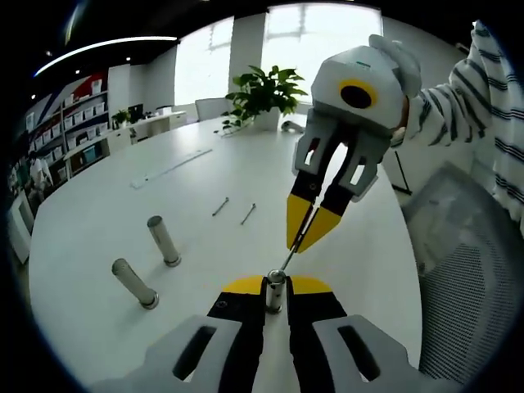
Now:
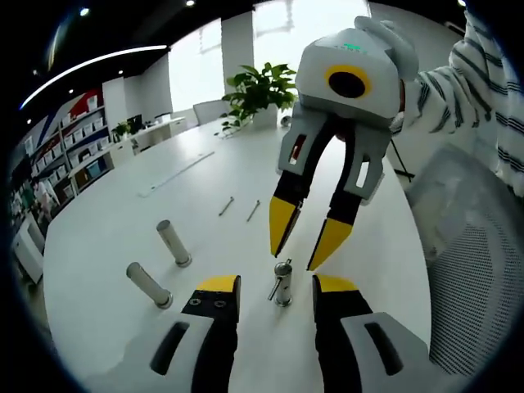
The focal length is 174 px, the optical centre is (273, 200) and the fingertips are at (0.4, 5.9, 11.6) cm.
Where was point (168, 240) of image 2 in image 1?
[158, 237]
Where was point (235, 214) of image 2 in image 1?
[229, 215]
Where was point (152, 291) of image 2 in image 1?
[138, 290]
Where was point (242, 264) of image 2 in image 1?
[235, 267]
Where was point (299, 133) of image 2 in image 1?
[313, 136]
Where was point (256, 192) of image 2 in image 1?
[253, 195]
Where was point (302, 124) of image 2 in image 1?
[316, 128]
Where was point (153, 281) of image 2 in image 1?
[139, 279]
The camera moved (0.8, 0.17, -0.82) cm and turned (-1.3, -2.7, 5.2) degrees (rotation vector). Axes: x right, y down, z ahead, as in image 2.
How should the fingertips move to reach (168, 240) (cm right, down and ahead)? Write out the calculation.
In image 1: (158, 237)
Lens distortion: too large to triangulate
Depth by eye ≈ 16.7 cm
Right of the camera ≈ -11.9 cm
Down from the camera ≈ 4.5 cm
From the fingertips = (right, down, depth) - fingertips = (-11.9, 4.5, 16.7) - (0.4, 5.9, 11.6) = (-12.3, -1.4, 5.1) cm
Between the fingers? no
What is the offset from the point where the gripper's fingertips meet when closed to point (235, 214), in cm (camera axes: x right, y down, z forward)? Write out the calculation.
In image 1: (229, 215)
Lens distortion: small
Corrected for the turn = (229, 215) rotated by (1.3, 2.7, -5.2) degrees = (239, 214)
Shift in x = 239 - 235 = 4 px, too small to triangulate
Depth by eye ≈ 28.1 cm
Right of the camera ≈ -6.3 cm
Down from the camera ≈ 2.2 cm
From the fingertips = (right, down, depth) - fingertips = (-6.3, 2.2, 28.1) - (0.4, 5.9, 11.6) = (-6.7, -3.7, 16.5) cm
Between the fingers? no
